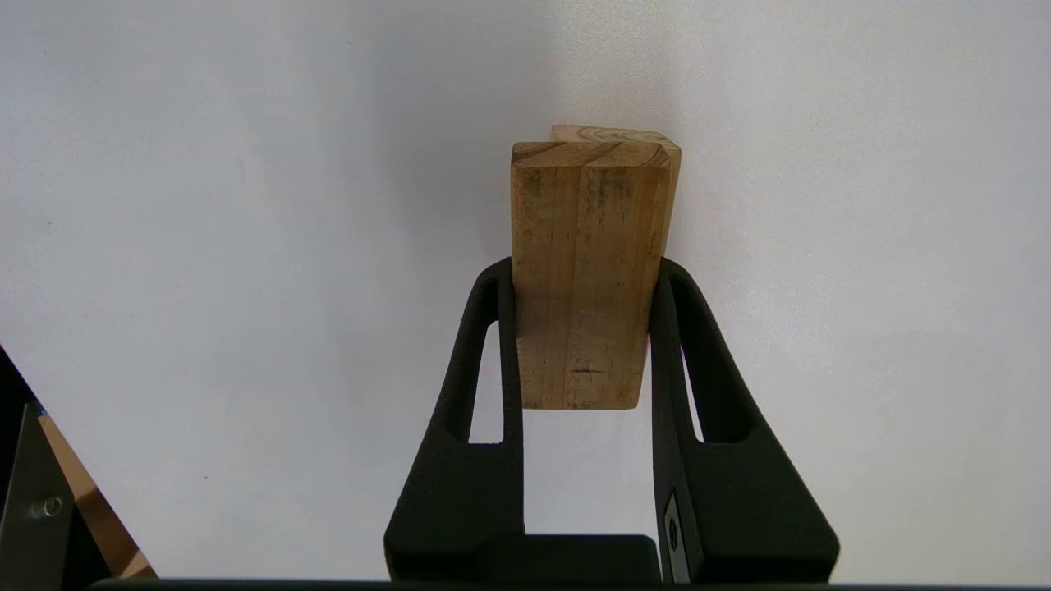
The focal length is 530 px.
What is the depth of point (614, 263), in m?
0.126
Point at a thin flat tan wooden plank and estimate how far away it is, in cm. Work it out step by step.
Pixel: (585, 270)
Opposite edges: (512, 267), (658, 267)
Size in pixels = 658 − 512 = 146 px
Real size ≈ 3.5 cm
Depth = focal length × real size / size in pixels = 530 × 3.5 / 146 = 12.7 cm
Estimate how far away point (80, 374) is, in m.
0.206
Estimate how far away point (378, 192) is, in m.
0.180
